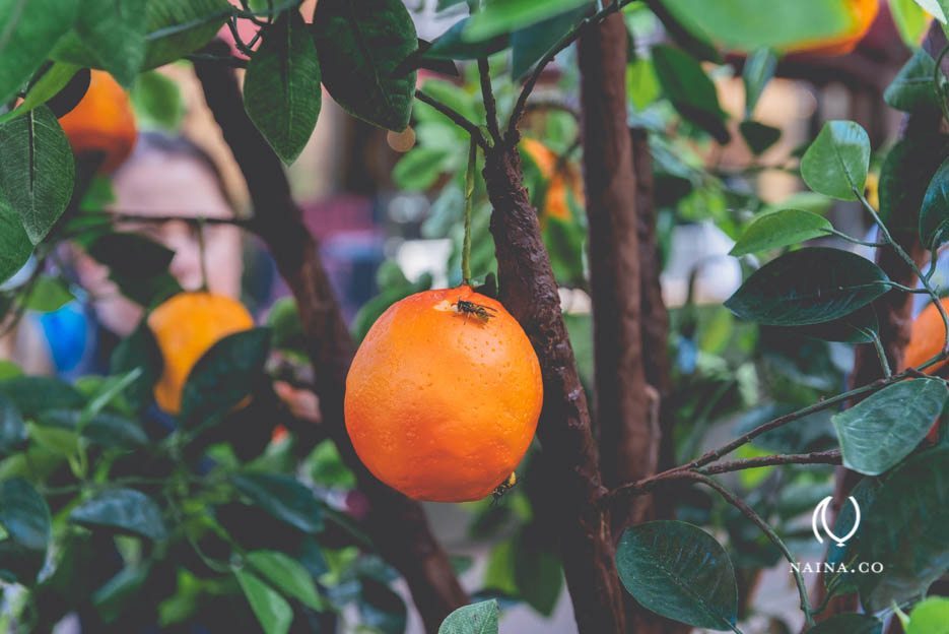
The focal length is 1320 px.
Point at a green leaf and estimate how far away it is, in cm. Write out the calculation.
Pixel: (808, 288)
Opposite edges: (725, 304), (885, 273)
Apparent span = √((885 - 725)² + (304 - 273)²) = 163 px
Real span ≈ 6.5 cm
Depth = focal length · real span / apparent span = 1320 · 6.5 / 163 = 52.6 cm
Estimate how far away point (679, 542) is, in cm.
50.8
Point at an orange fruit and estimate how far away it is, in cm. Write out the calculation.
Pixel: (445, 395)
Opposite edges: (426, 499), (463, 286)
Apparent span = √((463 - 426)² + (499 - 286)²) = 216 px
Real span ≈ 8.0 cm
Depth = focal length · real span / apparent span = 1320 · 8.0 / 216 = 48.9 cm
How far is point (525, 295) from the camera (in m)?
0.52
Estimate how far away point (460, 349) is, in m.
0.48
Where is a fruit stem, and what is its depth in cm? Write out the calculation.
Pixel: (468, 210)
Opposite edges: (465, 283), (473, 136)
Apparent span = √((473 - 465)² + (283 - 136)²) = 147 px
Real span ≈ 5.6 cm
Depth = focal length · real span / apparent span = 1320 · 5.6 / 147 = 50.3 cm
